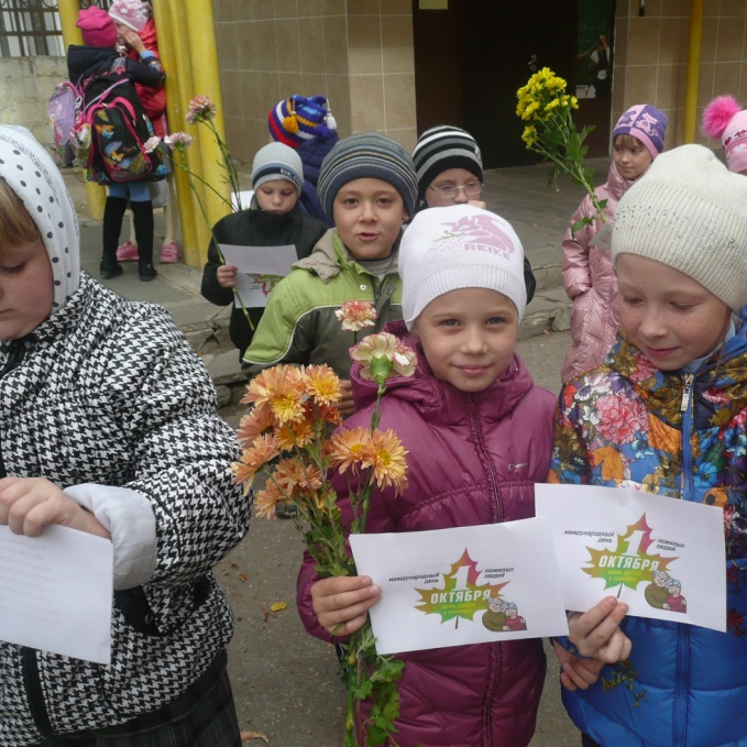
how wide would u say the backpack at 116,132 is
0.27 m.
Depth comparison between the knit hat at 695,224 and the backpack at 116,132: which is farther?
The backpack.
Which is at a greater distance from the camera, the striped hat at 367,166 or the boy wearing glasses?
The boy wearing glasses.
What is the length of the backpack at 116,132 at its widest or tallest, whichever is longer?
0.38 m.
